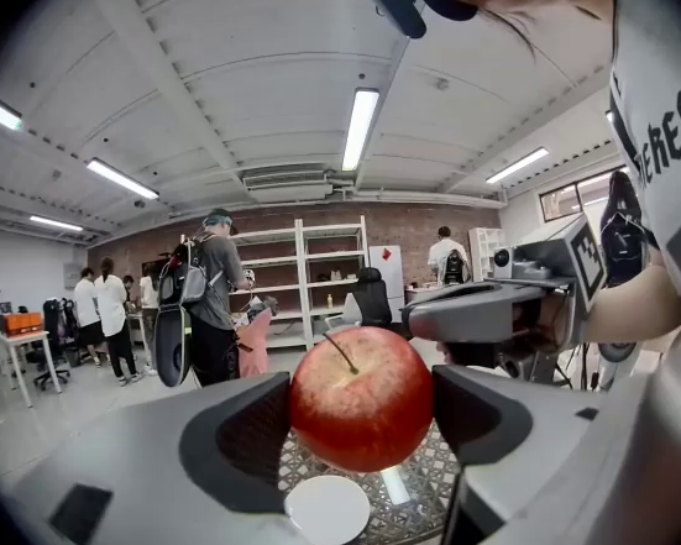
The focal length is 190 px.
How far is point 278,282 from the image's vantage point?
2888 millimetres

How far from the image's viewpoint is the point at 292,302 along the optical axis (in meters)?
2.87

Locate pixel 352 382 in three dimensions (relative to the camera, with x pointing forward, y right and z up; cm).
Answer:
(8.0, 0.5, -5.2)

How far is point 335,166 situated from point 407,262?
183.6 centimetres

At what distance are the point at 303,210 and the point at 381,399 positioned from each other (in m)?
3.18

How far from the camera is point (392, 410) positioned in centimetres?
7.1

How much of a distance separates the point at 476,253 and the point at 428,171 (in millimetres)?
1706

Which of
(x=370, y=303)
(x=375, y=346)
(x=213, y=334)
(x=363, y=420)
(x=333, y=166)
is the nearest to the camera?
(x=363, y=420)

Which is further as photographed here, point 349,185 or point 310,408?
point 349,185

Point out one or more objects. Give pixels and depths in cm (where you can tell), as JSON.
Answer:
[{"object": "small white plate", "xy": [328, 511]}, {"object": "red apple", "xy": [361, 397], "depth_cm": 7.4}, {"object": "metal mesh table", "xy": [430, 478]}]

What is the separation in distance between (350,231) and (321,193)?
761mm

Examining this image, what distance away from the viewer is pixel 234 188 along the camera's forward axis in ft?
8.78

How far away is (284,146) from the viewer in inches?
78.31

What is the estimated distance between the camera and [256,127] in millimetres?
1630

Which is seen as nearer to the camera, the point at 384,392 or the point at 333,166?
the point at 384,392

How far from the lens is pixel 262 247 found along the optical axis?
2934 millimetres

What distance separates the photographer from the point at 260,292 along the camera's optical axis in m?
2.63

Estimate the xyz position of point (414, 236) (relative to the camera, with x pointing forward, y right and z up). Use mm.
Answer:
(2957, 1232, 610)
